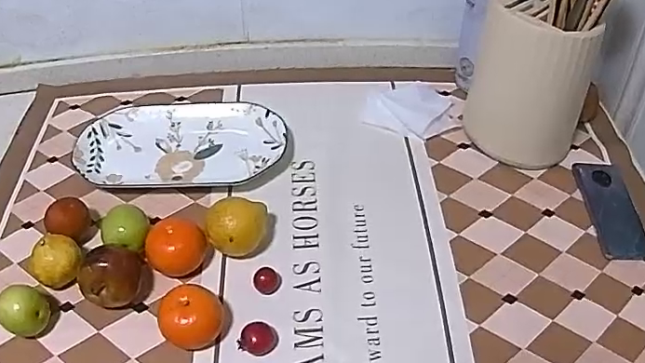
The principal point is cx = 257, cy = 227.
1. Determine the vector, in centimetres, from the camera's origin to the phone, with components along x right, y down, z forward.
(44.9, -4.3, 63.3)
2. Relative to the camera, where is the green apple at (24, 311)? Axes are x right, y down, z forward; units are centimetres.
(-23.7, 7.7, 55.4)
